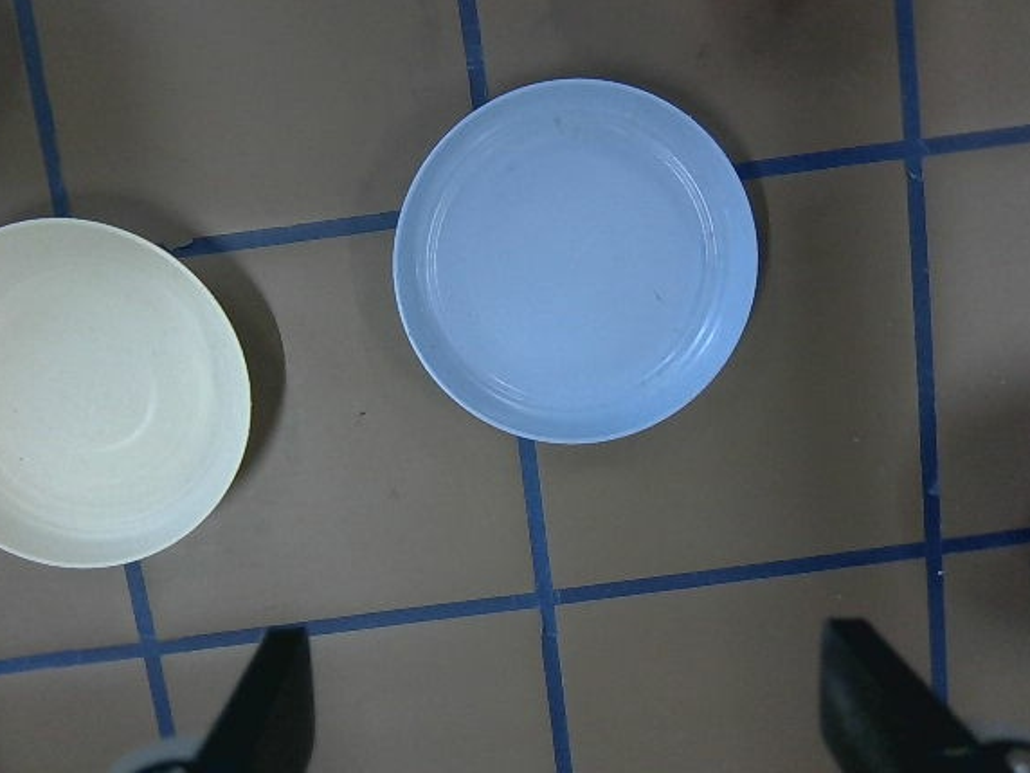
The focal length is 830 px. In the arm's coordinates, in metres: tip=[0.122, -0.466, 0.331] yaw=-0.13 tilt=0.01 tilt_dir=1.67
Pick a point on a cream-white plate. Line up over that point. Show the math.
Cream-white plate: at (85, 393)
Where the gripper would land: (522, 392)
Offset right in the picture ≈ -0.258 m
Offset up in the picture ≈ 0.003 m
Picture right, in the arm's axes = (cos(yaw), sin(yaw)) = (cos(-0.13), sin(-0.13)) = (0.992, -0.130)
Picture up, in the arm's axes = (-sin(yaw), cos(yaw)) = (0.130, 0.992)
Move = offset right × picture right + offset up × picture up = -0.258 × (0.992, -0.130) + 0.003 × (0.130, 0.992) = (-0.256, 0.037) m
Target = tip + move = (0.122, -0.466) + (-0.256, 0.037) = (-0.134, -0.429) m
Distance to move = √((-0.256)² + 0.037²) = 0.259 m
Already lined up (within 0.02 m)? 0.259 ≥ 0.02, so no
